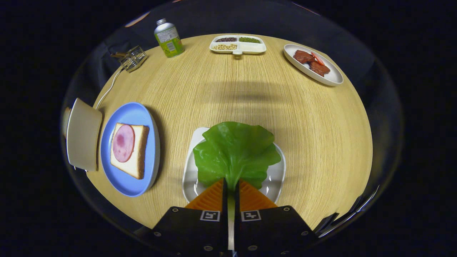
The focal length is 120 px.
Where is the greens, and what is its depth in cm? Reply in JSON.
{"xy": [234, 151], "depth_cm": 14.2}
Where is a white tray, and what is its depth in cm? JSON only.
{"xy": [277, 175], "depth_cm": 15.2}
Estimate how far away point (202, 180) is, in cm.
14.6
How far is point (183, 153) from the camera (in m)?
0.175
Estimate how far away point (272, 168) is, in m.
0.156
